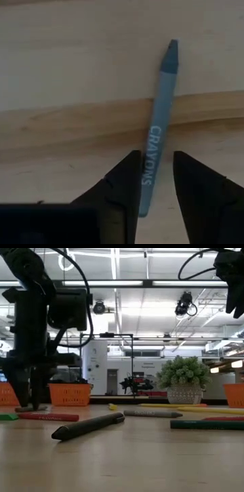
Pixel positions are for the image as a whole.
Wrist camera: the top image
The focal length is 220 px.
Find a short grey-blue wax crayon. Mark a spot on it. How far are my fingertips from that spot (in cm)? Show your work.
Where the fingertips would meet: at (160, 162), depth ≈ 11.0 cm
Short grey-blue wax crayon: at (157, 129), depth ≈ 10.5 cm
Forward = object depth − fingertip depth = 10.5 − 11.0 = -0.5 cm
Right of the fingertips ≈ -0.2 cm
Down from the fingertips ≈ -1.7 cm
Distance = √(forward² + right² + down²) = √((-0.5)² + (-0.2)² + (-1.7)²) = 1.8 cm
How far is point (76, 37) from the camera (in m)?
0.095
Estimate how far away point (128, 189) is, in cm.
6.8
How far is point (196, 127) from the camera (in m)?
0.111
